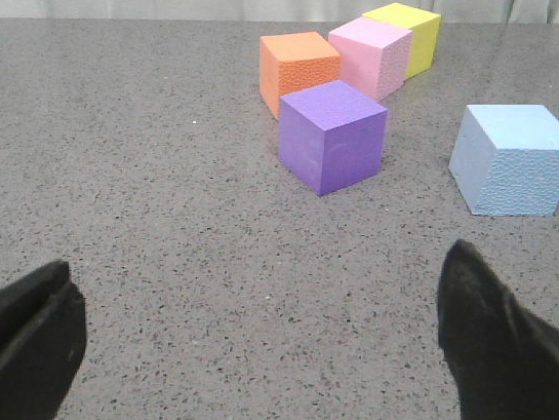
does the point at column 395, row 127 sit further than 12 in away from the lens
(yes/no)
Yes.
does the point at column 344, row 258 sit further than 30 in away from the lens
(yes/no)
No.
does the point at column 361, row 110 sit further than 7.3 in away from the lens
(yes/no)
Yes.
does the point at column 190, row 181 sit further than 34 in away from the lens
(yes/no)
No.
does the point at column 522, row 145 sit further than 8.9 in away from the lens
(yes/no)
Yes.
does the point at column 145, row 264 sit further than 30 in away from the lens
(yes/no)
No.
